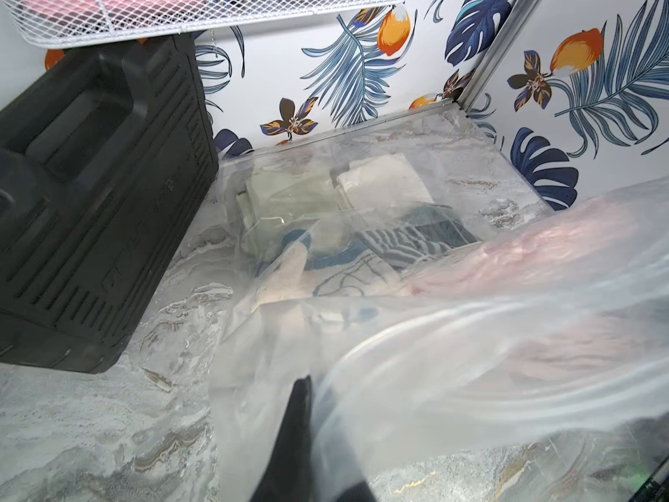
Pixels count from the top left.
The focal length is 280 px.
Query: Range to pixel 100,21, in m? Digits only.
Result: 0.206
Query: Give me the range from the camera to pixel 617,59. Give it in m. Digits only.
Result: 0.545
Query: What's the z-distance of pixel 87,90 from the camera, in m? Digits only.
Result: 0.245
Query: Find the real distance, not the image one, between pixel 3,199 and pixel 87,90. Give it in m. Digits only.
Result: 0.131
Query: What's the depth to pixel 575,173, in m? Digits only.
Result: 0.661
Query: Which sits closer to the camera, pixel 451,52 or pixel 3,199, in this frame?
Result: pixel 3,199
